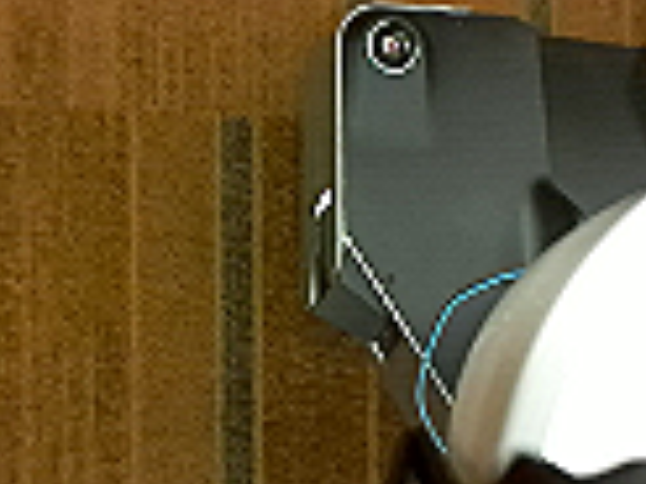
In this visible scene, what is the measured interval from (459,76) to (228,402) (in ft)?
1.789

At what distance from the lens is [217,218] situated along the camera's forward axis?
2.359ft

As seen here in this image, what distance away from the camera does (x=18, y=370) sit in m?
0.687

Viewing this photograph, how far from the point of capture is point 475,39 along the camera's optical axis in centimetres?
48.1

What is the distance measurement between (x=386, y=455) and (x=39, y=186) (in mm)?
638

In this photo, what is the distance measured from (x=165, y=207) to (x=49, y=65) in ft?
0.815

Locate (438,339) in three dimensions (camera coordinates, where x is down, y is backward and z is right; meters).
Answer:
(0.087, -0.416, 0.103)

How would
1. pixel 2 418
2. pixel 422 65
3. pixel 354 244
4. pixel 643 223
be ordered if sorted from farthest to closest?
pixel 2 418, pixel 422 65, pixel 354 244, pixel 643 223

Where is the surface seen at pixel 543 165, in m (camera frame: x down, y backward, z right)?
(-0.077, -0.464, 0.223)

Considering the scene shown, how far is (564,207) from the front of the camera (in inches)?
17.60

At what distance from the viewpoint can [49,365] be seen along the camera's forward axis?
2.269 ft

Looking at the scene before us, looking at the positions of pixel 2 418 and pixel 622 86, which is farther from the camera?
pixel 2 418

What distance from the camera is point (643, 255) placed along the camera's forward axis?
12.4 cm

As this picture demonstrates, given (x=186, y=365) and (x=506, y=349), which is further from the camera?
(x=186, y=365)

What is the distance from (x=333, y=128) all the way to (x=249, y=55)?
347mm

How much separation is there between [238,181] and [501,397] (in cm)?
63.7

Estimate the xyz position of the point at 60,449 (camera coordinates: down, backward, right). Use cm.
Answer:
(28.6, -69.1, -35.8)

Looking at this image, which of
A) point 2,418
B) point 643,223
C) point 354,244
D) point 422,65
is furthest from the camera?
point 2,418

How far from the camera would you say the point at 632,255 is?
0.123 meters

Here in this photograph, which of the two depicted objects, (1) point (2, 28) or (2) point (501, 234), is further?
(1) point (2, 28)

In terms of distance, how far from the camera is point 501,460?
0.383ft

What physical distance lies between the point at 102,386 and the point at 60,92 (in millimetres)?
416

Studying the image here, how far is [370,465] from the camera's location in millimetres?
733
